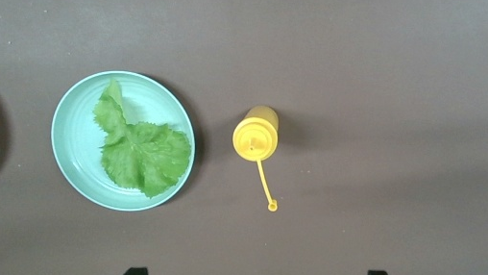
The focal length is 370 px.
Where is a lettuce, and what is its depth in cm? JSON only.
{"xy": [140, 151], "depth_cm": 52.3}
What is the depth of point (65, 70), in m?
0.514
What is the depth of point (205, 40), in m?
0.505
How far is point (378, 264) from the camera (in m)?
0.580
